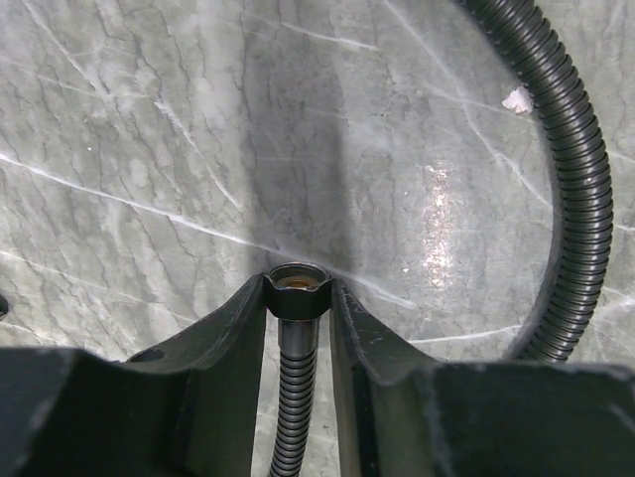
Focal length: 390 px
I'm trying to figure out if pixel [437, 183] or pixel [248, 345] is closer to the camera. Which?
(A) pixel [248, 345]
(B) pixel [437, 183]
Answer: A
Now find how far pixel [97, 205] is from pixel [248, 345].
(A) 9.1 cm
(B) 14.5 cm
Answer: A
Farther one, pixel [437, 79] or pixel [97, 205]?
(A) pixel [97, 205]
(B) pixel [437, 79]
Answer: A
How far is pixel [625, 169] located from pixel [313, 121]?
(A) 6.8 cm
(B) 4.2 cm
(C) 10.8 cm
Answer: C
